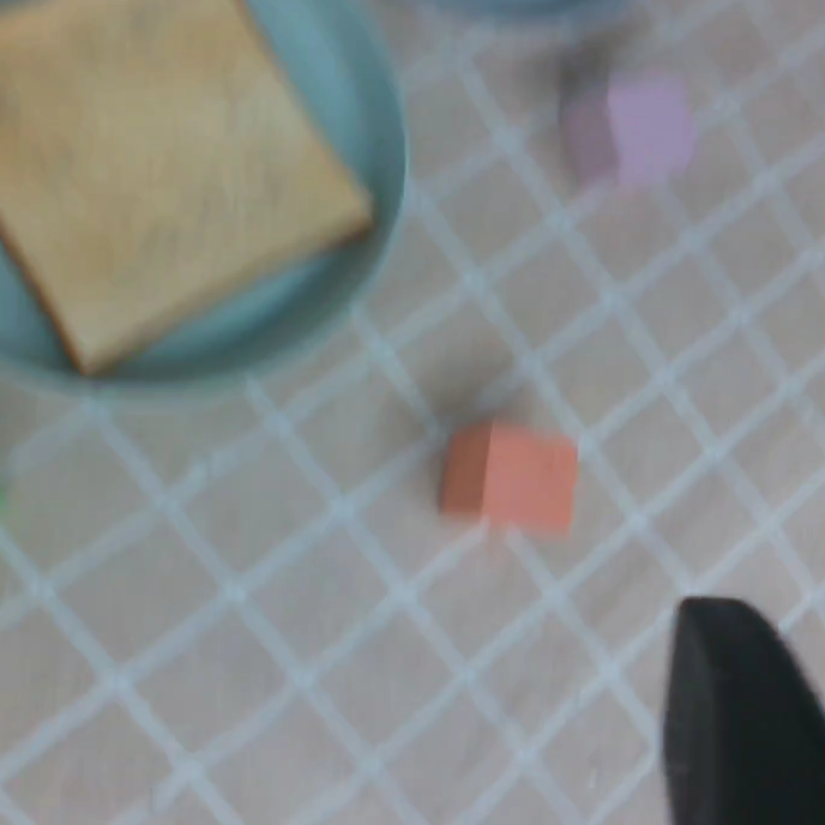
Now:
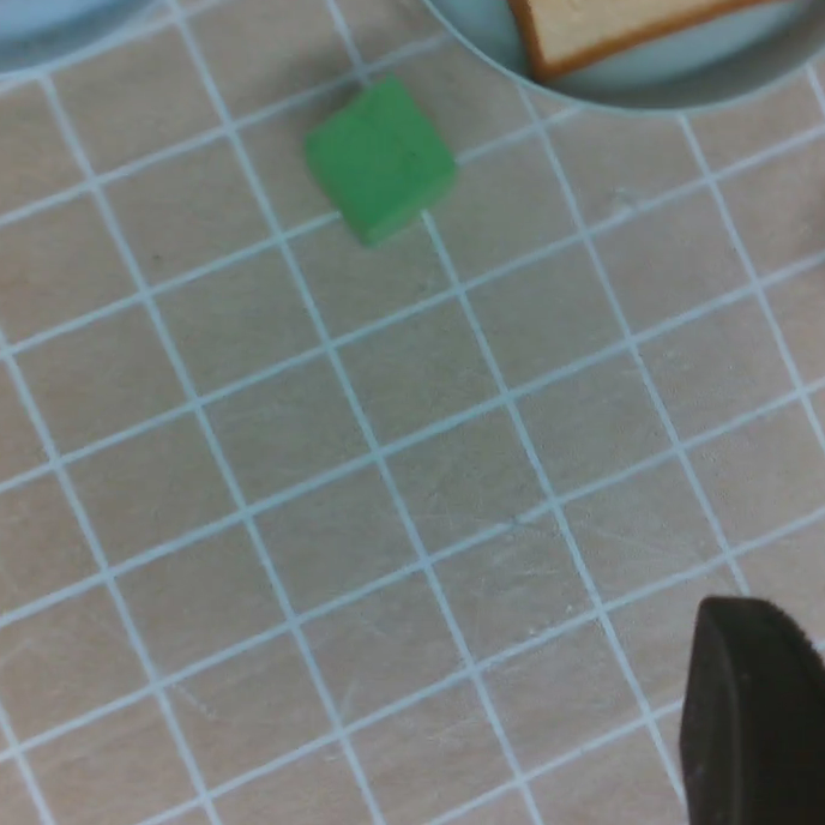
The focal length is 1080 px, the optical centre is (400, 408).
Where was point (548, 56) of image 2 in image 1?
[85, 344]
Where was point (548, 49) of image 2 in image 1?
[83, 336]
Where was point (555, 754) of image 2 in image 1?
out of view
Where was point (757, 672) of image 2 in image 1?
on the gripper
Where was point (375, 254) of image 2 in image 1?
out of view
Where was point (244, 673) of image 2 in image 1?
out of view
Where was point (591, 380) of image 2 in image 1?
[202, 640]
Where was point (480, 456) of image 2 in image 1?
[102, 751]
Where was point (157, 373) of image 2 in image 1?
out of view
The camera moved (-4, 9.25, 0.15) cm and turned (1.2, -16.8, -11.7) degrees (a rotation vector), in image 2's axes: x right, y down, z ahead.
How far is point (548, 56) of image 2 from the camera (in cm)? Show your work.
Same point in image 1: (85, 344)
Lens distortion: small
With the camera's turn undone = (85, 344) rotated by (-1.2, 16.8, 11.7) degrees = (425, 340)
Parallax in y = 340 - 56 = 284 px
Pixels from centre = 340 - 408 = -68 px
Depth = (focal length · move down - pixels from centre · move ahead) / parallax = (1080 · 9.25 - (-68) · 0.15) / 284 = (9990 - (-10.2)) / 284 = 10000.2 / 284 = 35.2 cm
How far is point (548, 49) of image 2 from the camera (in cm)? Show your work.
Same point in image 1: (83, 336)
Lens distortion: small
With the camera's turn undone = (83, 336) rotated by (-1.2, 16.8, 11.7) degrees = (424, 332)
Parallax in y = 332 - 49 = 283 px
Pixels from centre = 332 - 408 = -76 px
Depth = (focal length · move down - pixels from centre · move ahead) / parallax = (1080 · 9.25 - (-76) · 0.15) / 283 = (9990 - (-11.4)) / 283 = 10001.4 / 283 = 35.3 cm
